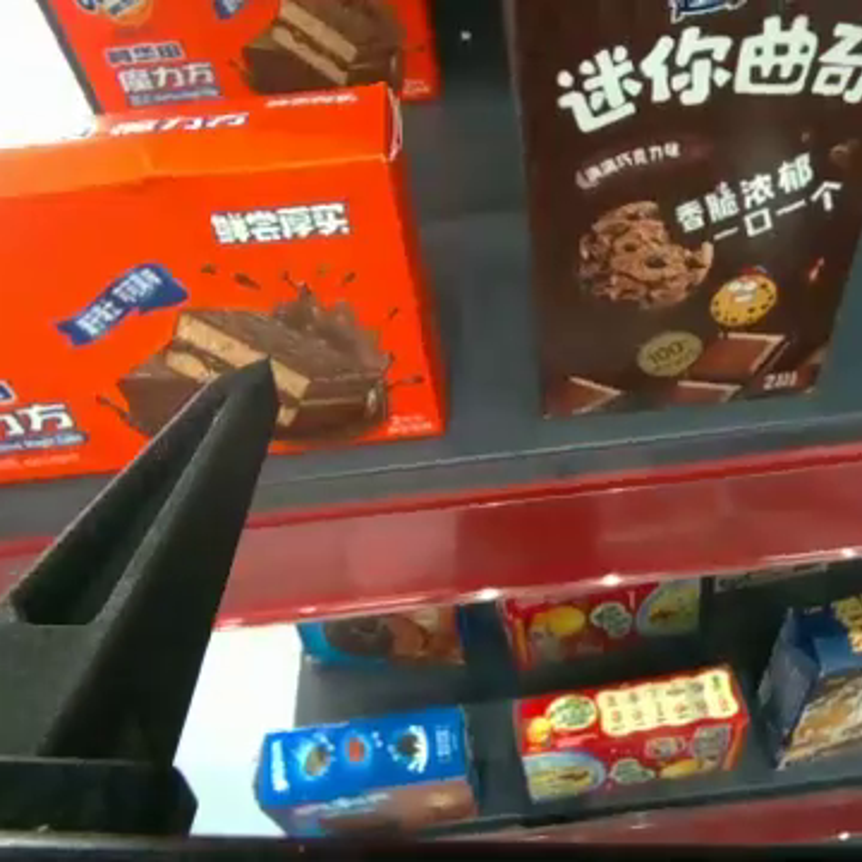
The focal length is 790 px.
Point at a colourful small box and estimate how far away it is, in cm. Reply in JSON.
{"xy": [626, 733], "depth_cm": 50.1}
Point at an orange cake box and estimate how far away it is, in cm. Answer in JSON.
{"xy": [8, 295], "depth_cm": 20.3}
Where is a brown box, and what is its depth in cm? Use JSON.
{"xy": [712, 106], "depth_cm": 17.8}
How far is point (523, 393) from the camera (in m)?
0.26
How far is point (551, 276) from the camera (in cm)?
21.2
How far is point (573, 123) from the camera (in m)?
0.18
